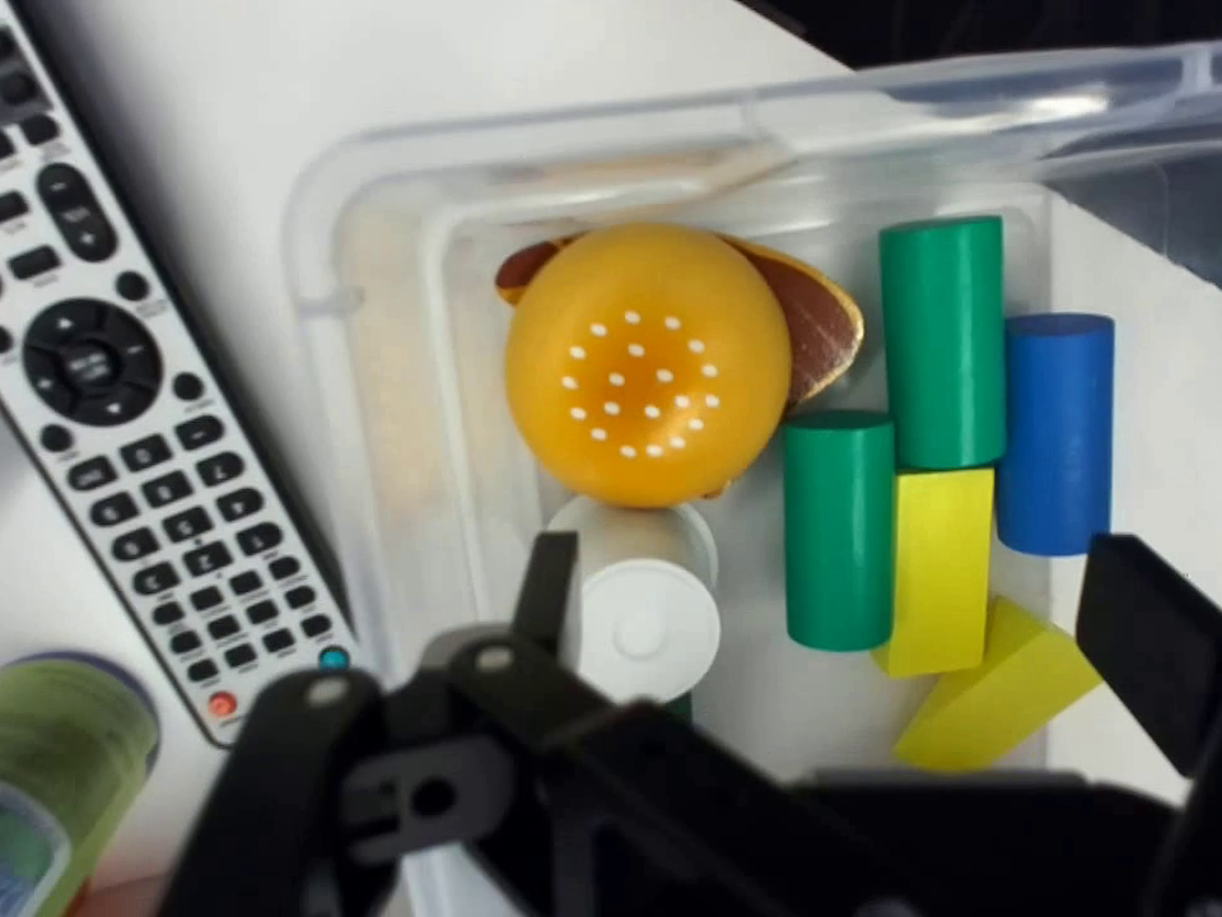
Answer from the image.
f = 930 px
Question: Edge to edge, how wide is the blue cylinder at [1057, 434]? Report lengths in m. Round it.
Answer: Somewhere near 0.03m.

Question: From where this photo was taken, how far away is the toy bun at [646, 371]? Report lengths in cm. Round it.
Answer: The depth is 21cm.

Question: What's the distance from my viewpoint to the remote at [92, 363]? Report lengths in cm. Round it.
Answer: Roughly 21cm.

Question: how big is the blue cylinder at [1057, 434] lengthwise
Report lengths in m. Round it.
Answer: Probably 0.06m.

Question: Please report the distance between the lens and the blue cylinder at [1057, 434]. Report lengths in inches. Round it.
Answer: About 9in from the camera.

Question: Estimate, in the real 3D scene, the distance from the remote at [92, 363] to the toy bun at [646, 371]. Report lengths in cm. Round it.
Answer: Just about 12cm.

